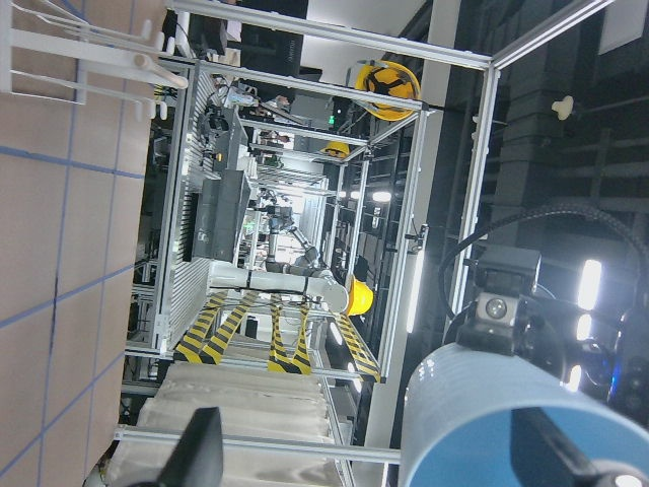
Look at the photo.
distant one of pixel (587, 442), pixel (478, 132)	Pixel (478, 132).
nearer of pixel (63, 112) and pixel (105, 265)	Pixel (63, 112).
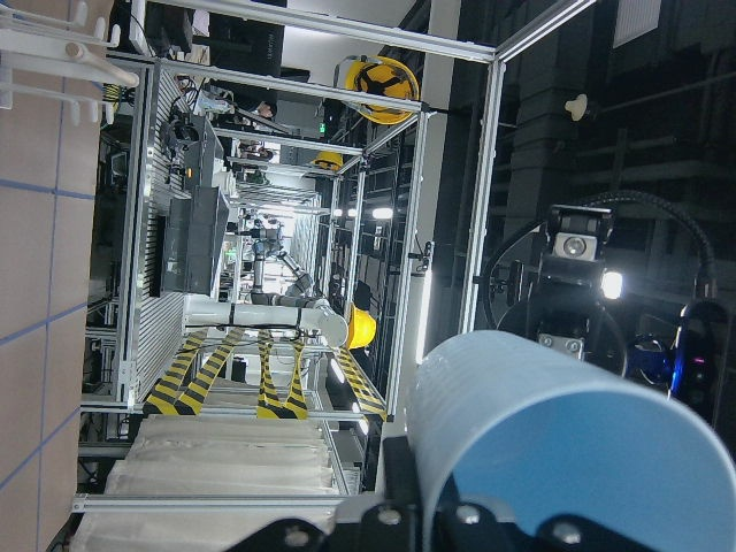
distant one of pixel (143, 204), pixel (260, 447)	Pixel (260, 447).
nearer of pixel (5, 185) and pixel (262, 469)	Pixel (5, 185).
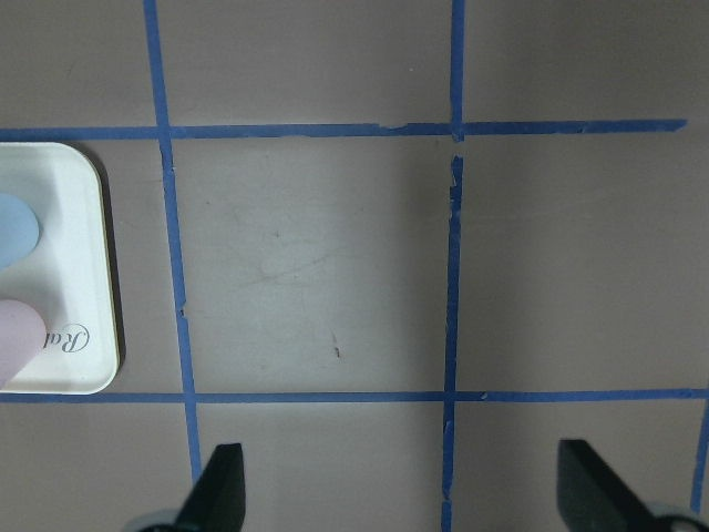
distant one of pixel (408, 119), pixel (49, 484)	Pixel (49, 484).
